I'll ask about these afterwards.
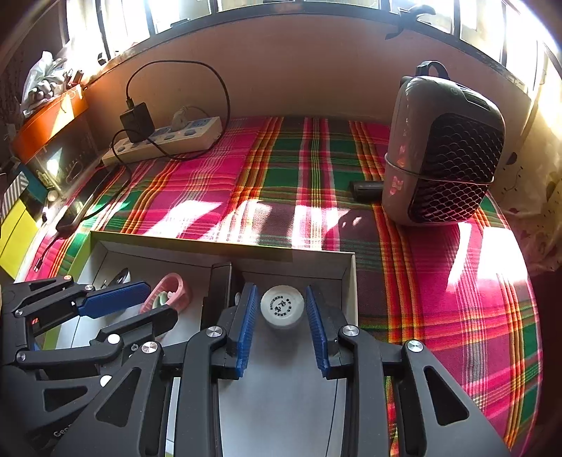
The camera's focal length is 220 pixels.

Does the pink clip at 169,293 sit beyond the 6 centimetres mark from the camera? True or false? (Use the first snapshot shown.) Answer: true
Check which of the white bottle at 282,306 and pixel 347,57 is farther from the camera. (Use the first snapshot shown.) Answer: pixel 347,57
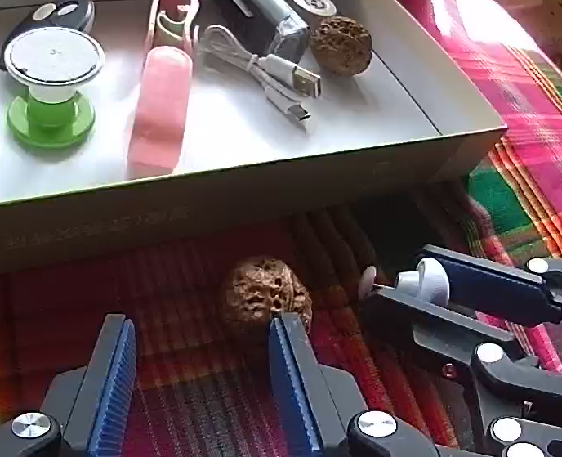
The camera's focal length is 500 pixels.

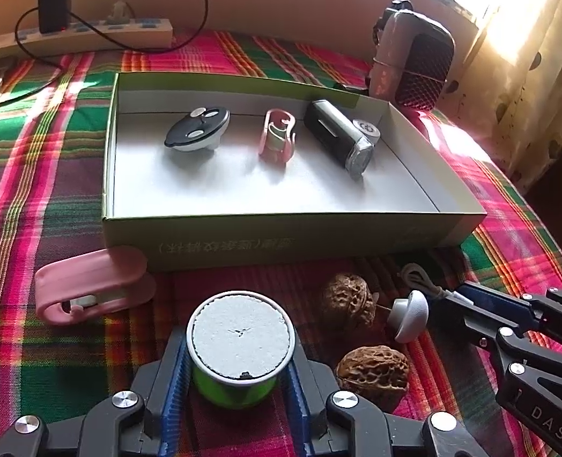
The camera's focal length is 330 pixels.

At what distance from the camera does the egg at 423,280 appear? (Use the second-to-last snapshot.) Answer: 16.0 centimetres
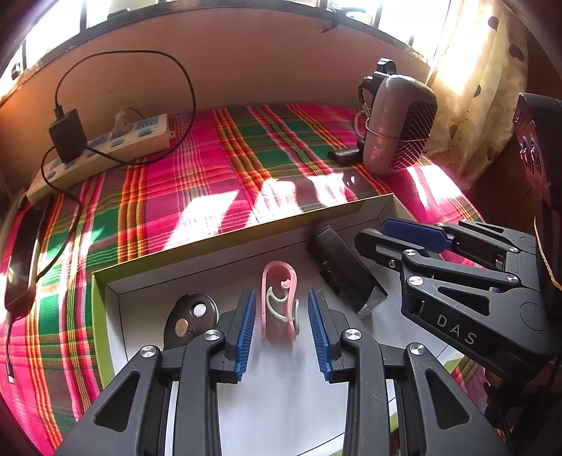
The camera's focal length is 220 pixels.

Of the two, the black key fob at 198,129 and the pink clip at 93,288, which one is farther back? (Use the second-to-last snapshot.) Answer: the black key fob
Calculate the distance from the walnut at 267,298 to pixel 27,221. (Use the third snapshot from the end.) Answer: 6.7 centimetres
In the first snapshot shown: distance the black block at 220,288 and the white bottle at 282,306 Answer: 3.9 centimetres
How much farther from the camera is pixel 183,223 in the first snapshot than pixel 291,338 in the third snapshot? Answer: 9.7 centimetres
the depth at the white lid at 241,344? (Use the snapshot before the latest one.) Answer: 9.6 centimetres
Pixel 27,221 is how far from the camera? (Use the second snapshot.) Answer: 11.7 centimetres
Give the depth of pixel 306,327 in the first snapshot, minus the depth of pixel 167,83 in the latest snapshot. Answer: -11.5 centimetres
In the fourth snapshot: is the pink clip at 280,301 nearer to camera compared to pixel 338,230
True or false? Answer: true
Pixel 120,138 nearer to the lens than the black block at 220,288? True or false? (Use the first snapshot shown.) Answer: false
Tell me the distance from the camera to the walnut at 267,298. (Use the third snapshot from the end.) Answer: 13.6 centimetres
